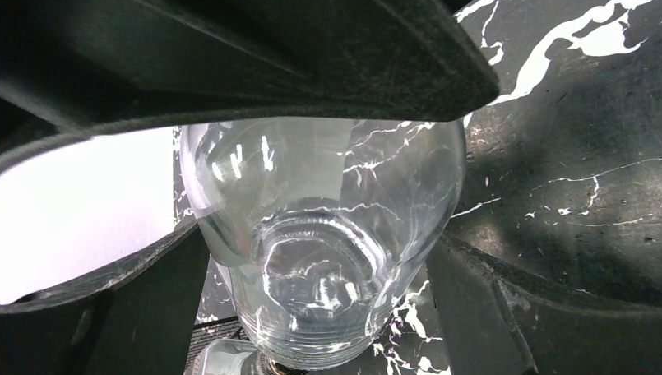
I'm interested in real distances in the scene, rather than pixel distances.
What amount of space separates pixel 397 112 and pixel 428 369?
0.581 feet

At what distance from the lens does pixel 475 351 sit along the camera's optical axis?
0.337 ft

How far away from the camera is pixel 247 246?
0.338 ft

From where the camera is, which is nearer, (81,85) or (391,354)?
(81,85)

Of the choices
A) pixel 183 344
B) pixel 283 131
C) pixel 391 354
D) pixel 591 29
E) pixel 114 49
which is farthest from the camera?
pixel 391 354

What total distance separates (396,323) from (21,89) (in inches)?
8.18

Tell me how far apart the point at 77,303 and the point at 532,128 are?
17.6 centimetres

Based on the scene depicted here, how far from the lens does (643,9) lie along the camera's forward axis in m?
0.134

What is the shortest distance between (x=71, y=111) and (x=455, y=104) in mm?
73

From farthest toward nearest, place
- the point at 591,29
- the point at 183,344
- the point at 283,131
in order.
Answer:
the point at 591,29 → the point at 183,344 → the point at 283,131

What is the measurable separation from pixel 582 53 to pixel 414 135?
0.103 m

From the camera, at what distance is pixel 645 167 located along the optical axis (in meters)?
0.131

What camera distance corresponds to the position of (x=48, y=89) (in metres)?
0.064

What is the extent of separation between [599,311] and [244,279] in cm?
8.7

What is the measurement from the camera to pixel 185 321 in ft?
0.393

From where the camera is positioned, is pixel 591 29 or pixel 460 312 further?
pixel 591 29

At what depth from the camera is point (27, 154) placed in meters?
0.074

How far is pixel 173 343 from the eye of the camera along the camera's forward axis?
4.34 inches

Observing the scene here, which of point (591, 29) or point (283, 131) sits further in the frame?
point (591, 29)

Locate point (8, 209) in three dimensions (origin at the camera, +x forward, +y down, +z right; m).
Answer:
(0.510, 0.032, -0.478)

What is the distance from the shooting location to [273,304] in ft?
0.359

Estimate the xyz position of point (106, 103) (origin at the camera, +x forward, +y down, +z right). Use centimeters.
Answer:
(6.8, -1.6, -4.4)

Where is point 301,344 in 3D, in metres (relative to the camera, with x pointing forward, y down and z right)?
(0.117, 0.052, -0.010)
